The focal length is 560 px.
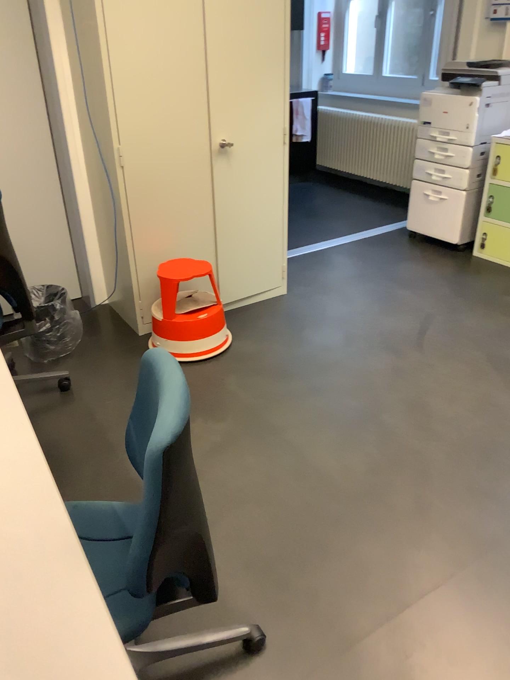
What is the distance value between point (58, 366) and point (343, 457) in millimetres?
1460

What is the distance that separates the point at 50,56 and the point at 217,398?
188 centimetres

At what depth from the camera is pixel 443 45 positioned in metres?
3.98

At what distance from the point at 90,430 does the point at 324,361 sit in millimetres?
1168

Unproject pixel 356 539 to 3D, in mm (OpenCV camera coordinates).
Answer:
(331, 670, 1826)

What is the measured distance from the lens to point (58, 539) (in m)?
0.93

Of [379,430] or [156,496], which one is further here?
[379,430]

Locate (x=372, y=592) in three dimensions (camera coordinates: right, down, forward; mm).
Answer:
(346, 761, 1651)

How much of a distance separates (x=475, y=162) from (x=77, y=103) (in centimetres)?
265

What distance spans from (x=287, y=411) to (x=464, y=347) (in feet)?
3.54

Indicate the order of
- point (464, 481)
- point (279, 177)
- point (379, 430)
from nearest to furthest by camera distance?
point (464, 481) < point (379, 430) < point (279, 177)

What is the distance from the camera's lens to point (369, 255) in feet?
13.6

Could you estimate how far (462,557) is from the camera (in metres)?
1.76

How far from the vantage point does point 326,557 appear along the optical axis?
1.76m

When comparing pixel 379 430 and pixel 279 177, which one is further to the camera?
pixel 279 177

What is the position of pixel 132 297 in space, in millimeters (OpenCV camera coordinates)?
(-663, -192, 3084)

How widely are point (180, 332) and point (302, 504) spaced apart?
3.83 feet

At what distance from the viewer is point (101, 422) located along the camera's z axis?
2.40 metres

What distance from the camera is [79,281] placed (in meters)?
3.51

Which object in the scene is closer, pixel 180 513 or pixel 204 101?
pixel 180 513

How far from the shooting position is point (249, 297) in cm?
341

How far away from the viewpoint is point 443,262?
3.96 m

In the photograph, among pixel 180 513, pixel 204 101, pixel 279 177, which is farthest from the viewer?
pixel 279 177
